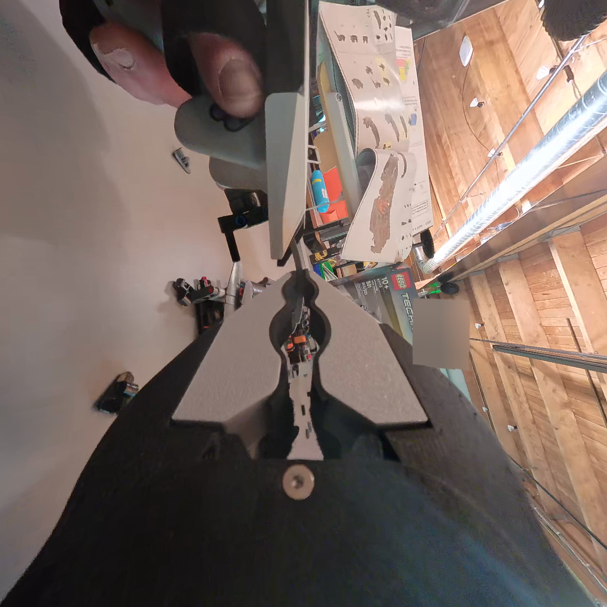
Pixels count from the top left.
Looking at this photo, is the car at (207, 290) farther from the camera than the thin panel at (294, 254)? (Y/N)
Y.
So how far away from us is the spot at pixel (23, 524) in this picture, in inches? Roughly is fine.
Its depth is about 4 inches.
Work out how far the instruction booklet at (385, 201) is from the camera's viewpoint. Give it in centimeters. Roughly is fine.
Depth: 56 centimeters.
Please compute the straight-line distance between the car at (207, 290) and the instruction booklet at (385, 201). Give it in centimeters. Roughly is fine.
About 48 centimeters, straight-line.
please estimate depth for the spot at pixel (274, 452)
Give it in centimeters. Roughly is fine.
It's roughly 28 centimeters from the lens.
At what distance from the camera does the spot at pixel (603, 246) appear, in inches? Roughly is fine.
Roughly 109 inches.
